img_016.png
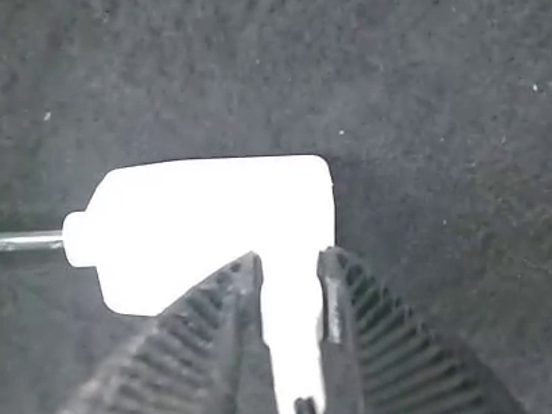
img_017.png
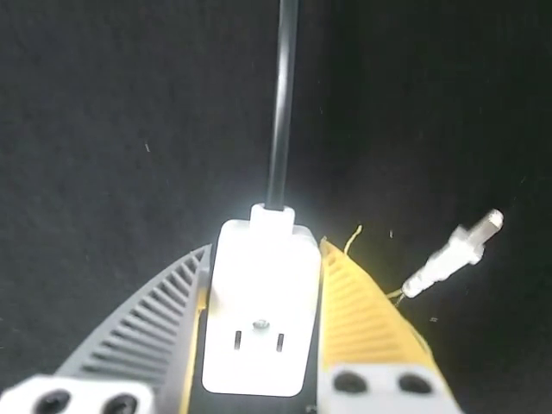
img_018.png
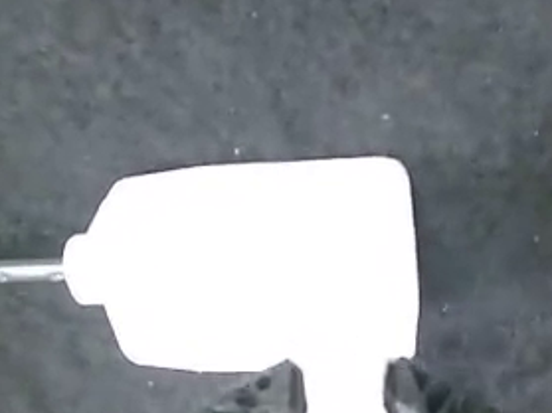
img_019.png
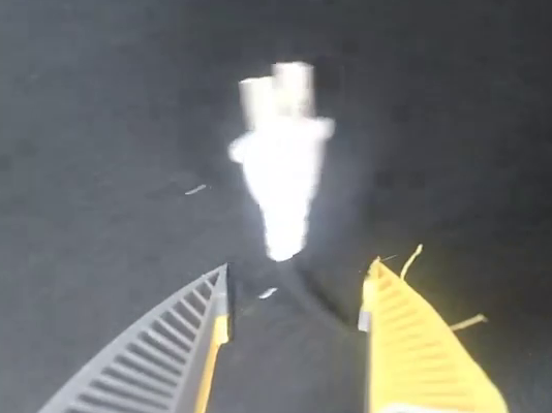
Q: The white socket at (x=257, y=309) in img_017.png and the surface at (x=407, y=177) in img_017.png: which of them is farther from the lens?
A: The surface at (x=407, y=177) in img_017.png
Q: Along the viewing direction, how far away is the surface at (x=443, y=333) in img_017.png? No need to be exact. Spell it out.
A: Two hundred two millimetres
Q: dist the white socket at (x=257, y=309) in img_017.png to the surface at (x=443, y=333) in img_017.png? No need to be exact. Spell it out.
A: One hundred twenty-nine millimetres
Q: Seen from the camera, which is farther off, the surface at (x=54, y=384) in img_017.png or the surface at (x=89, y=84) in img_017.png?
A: The surface at (x=89, y=84) in img_017.png
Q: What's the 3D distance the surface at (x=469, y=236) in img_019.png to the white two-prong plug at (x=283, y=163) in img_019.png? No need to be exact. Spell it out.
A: Sixty-one millimetres
